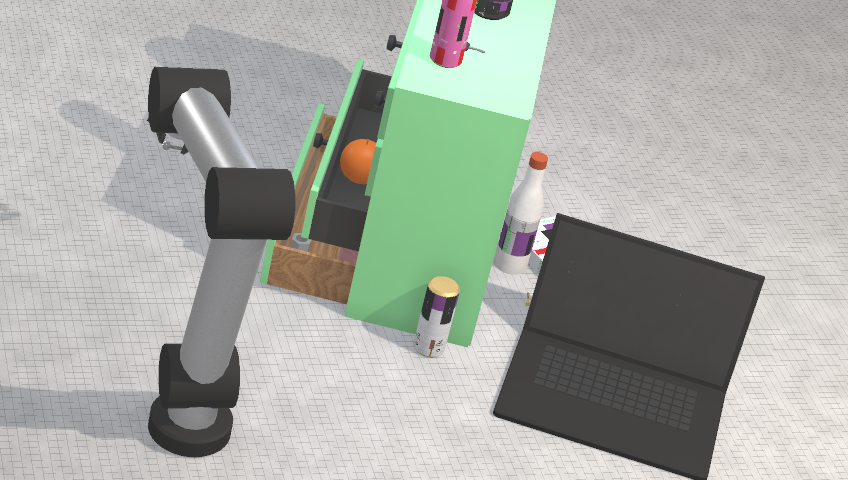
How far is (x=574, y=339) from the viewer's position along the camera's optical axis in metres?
3.631

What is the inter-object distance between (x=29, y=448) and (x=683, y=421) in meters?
1.062

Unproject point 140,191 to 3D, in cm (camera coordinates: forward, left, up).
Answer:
(377.0, 49.6, 8.5)

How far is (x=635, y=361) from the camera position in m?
3.624

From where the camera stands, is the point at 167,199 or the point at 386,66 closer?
the point at 167,199

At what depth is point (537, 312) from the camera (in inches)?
142.79

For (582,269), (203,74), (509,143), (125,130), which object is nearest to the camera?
(203,74)

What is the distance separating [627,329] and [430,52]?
1.919 feet

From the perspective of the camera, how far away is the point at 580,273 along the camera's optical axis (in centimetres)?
358.6

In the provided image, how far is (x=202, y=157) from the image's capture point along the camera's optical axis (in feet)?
9.848

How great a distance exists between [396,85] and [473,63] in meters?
0.165

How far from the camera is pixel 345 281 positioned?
3578 millimetres

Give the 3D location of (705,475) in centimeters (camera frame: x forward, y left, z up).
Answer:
(342.4, -44.7, -37.4)

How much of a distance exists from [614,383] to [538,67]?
1.773 ft

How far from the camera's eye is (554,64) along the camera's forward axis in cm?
442.2

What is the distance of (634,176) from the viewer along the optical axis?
4.131 meters

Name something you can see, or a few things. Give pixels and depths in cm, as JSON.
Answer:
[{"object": "can", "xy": [436, 316], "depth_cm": 349.7}, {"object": "laptop", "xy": [629, 347], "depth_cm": 361.7}]

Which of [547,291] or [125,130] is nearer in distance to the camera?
[547,291]
